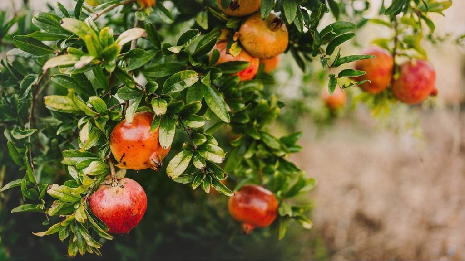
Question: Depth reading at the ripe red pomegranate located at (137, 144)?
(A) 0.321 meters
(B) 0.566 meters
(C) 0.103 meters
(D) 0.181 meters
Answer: (B) 0.566 meters

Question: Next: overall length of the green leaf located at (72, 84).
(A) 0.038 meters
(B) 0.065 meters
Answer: (B) 0.065 meters

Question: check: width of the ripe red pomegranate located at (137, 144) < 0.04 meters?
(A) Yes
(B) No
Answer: (B) No

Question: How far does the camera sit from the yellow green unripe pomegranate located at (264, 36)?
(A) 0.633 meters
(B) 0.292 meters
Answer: (A) 0.633 meters

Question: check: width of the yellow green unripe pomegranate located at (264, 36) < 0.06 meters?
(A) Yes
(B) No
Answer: (B) No

